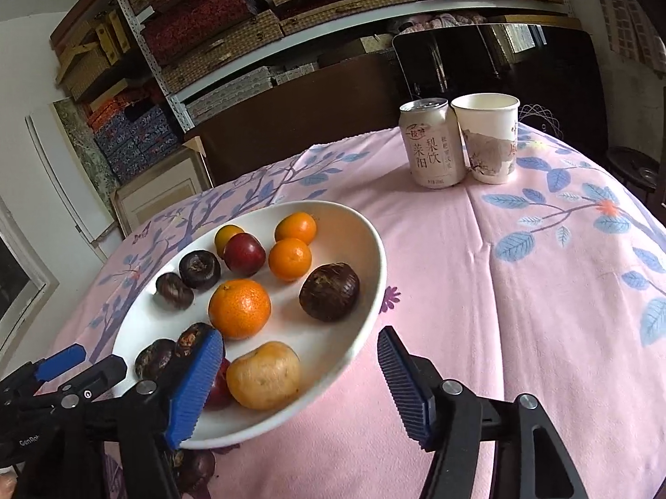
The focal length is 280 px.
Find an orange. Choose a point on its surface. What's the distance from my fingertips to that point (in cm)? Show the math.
Where the fingertips would meet: pixel (303, 336), depth ≈ 12.9 cm
Orange: pixel (239, 308), depth ≈ 18.8 cm
Ahead = object depth - fingertip depth = 18.8 - 12.9 = 5.9 cm
Right of the fingertips ≈ -4.3 cm
Down from the fingertips ≈ -0.3 cm
Straight-line distance = √(ahead² + right² + down²) = √(5.9² + (-4.3)² + (-0.3)²) = 7.3 cm
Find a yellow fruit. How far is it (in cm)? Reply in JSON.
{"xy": [263, 375], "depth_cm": 13.4}
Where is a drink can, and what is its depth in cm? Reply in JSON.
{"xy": [432, 142], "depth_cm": 24.0}
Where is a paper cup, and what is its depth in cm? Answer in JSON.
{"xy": [488, 139], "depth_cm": 20.5}
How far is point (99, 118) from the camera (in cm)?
112.8
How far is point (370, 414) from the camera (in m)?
0.136
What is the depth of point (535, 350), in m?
0.112
